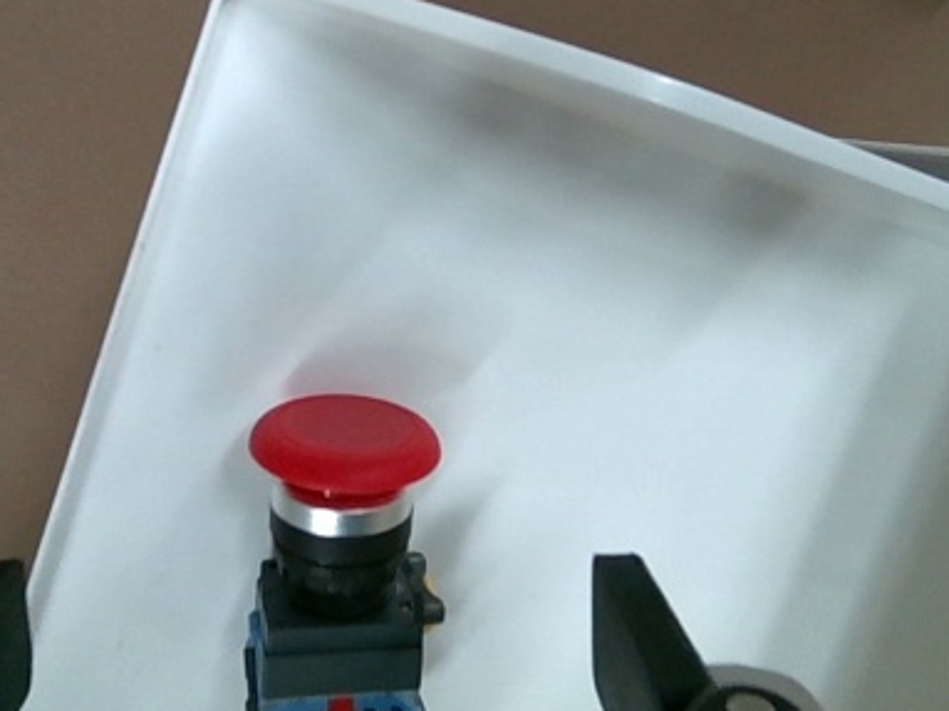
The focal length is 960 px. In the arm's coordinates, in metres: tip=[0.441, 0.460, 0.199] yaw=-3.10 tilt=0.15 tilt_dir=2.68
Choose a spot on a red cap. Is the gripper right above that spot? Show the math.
Red cap: pixel (348, 449)
Going straight down, the gripper lands at: (300, 513)
Error right in the image: about 0.009 m
Error up in the image: about 0.011 m
Image right, in the arm's axes = (cos(yaw), sin(yaw)) = (cos(-3.10), sin(-3.10)) = (-0.999, -0.042)
Image up, in the arm's axes = (-sin(yaw), cos(yaw)) = (0.042, -0.999)
Move = error right * image right + error up * image up = 0.009 * (-0.999, -0.042) + 0.011 * (0.042, -0.999) = (-0.009, -0.011) m
Target = tip + move = (0.441, 0.460) + (-0.009, -0.011) = (0.432, 0.449) m
Distance to move = sqrt((-0.009)^2 + (-0.011)^2) = 0.014 m
Lined up (within 0.02 m)? 0.014 < 0.02, so yes
